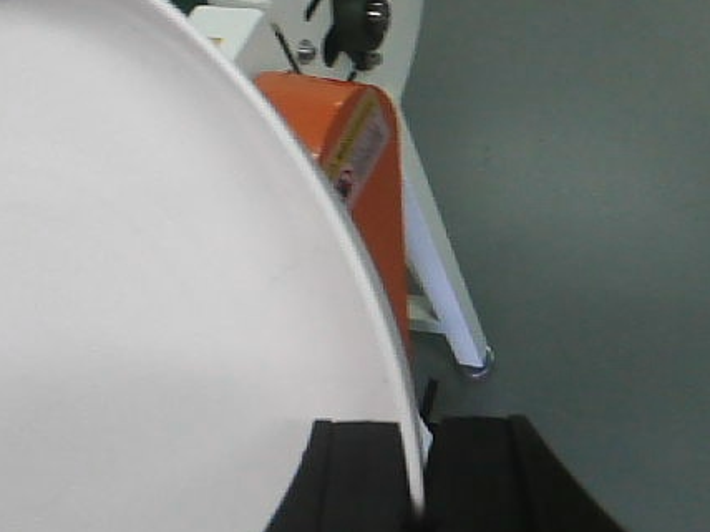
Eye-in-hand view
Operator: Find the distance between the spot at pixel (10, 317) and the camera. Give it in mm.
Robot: 168 mm
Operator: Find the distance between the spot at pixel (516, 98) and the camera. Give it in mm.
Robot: 1576 mm
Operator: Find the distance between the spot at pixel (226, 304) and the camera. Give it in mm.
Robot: 146 mm
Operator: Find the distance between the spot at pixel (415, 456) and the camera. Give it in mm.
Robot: 108 mm
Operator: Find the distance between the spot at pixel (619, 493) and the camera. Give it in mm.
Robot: 1215 mm
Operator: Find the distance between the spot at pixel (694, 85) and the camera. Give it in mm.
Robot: 1463 mm
